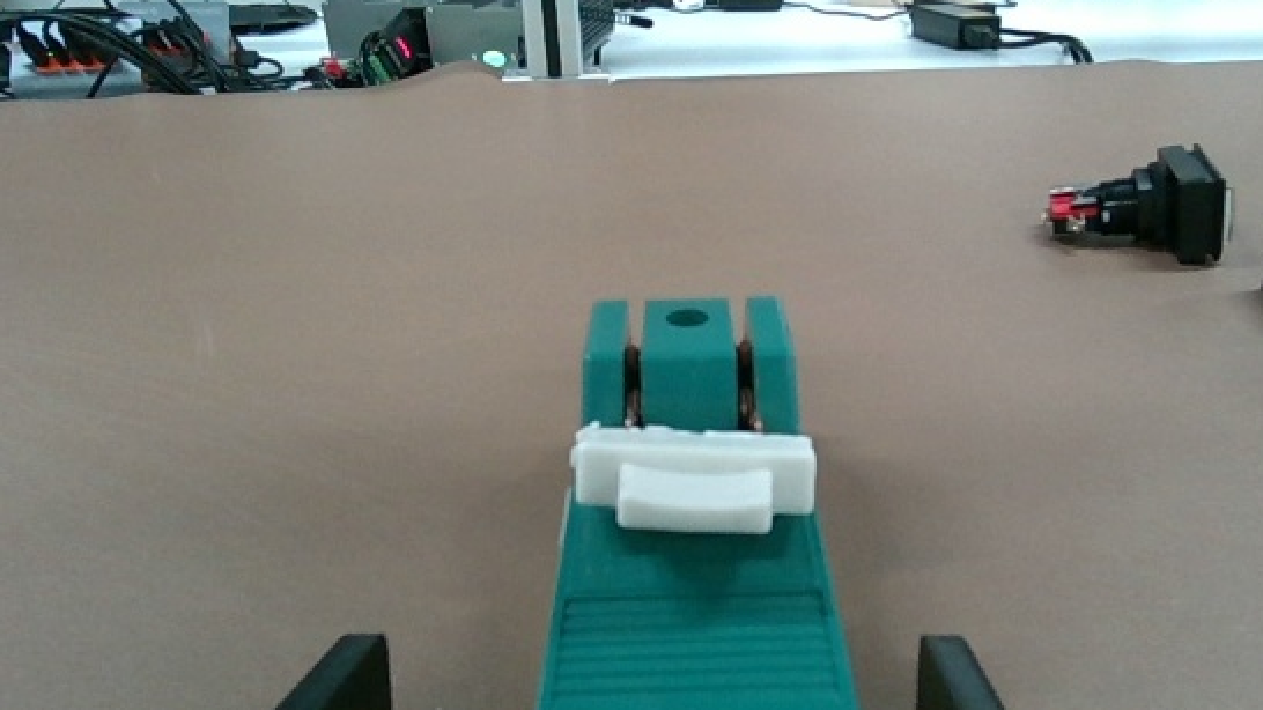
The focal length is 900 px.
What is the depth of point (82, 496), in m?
0.215
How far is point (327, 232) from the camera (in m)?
0.387
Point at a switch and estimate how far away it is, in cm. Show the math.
Position in the image: (695, 627)
Endpoints: (556, 593), (833, 593)
Apparent size = 833 − 556 = 277 px
Real size ≈ 4.3 cm
Distance = focal length × real size / apparent size = 900 × 4.3 / 277 = 14.0 cm
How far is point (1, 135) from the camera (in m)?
0.560
